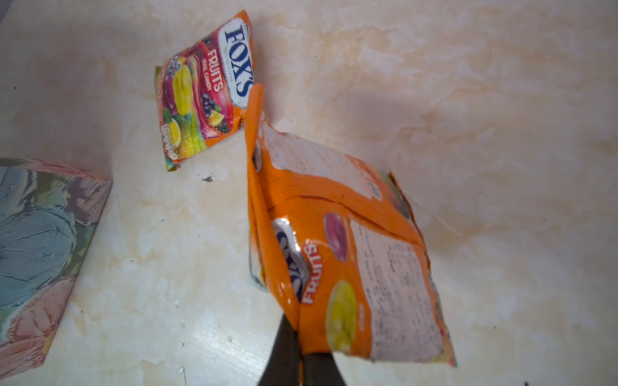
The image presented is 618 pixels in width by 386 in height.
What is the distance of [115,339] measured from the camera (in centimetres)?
23.4

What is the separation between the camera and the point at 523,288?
0.167m

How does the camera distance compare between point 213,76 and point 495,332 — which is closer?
point 495,332

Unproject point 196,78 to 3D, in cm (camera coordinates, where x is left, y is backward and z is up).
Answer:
(10.9, -22.8, 10.3)

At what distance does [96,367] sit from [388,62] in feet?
1.427

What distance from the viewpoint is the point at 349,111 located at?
225mm

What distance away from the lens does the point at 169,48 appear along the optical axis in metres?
0.299

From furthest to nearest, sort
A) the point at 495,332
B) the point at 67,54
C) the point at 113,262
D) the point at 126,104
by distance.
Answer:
the point at 67,54, the point at 126,104, the point at 113,262, the point at 495,332

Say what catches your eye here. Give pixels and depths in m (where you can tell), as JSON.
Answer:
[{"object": "table", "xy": [501, 133], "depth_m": 0.190}, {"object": "orange packet", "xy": [351, 250]}]

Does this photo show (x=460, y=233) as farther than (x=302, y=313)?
Yes

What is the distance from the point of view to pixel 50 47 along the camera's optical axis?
35.8 centimetres

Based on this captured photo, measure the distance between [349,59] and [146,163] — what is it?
0.268 metres

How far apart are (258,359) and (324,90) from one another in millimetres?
258

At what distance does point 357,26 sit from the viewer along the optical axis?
0.242 meters

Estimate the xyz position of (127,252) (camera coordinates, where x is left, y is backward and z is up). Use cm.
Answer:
(20.0, -25.1, -7.6)

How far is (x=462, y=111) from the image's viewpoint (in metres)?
0.200

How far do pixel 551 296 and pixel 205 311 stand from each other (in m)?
0.293

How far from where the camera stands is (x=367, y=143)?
0.703 feet
